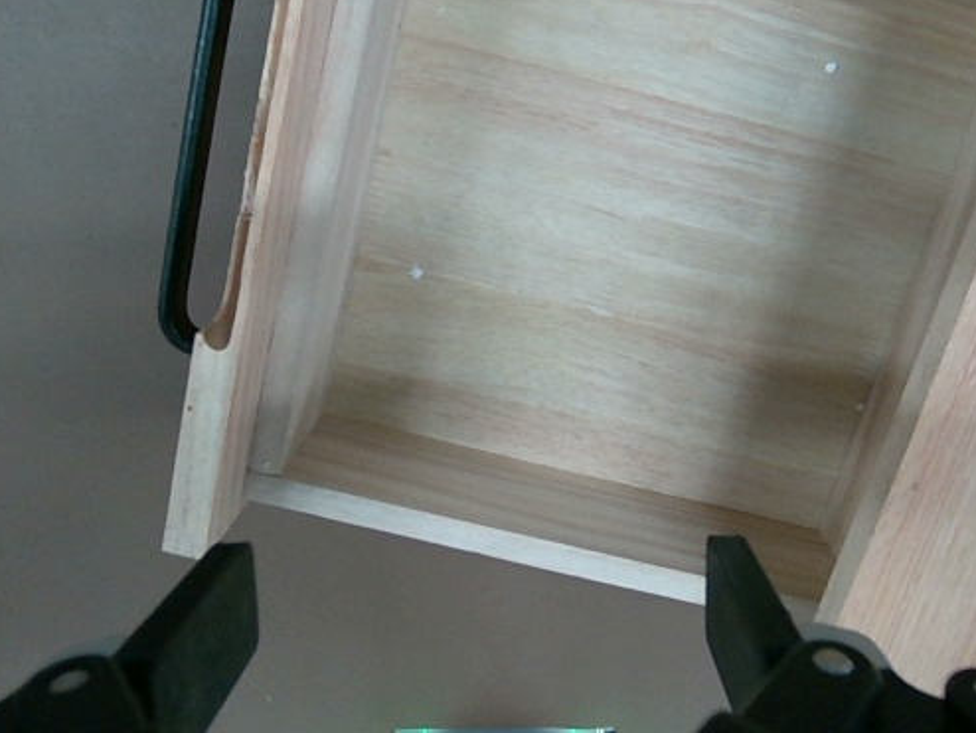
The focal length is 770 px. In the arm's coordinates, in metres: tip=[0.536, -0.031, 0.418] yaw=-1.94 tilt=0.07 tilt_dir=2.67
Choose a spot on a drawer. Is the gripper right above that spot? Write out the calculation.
Drawer: at (643, 125)
Where the gripper would land: (508, 276)
Offset right in the picture ≈ 0.063 m
Offset up in the picture ≈ 0.070 m
Picture right, in the arm's axes = (cos(yaw), sin(yaw)) = (cos(-1.94), sin(-1.94)) = (-0.361, -0.933)
Picture up, in the arm's axes = (-sin(yaw), cos(yaw)) = (0.933, -0.361)
Move = offset right * picture right + offset up * picture up = 0.063 * (-0.361, -0.933) + 0.070 * (0.933, -0.361) = (0.043, -0.084) m
Target = tip + move = (0.536, -0.031) + (0.043, -0.084) = (0.579, -0.115) m
Length of the move = sqrt(0.043^2 + (-0.084)^2) = 0.094 m
Lined up (within 0.02 m)? 0.094 >= 0.02, so no
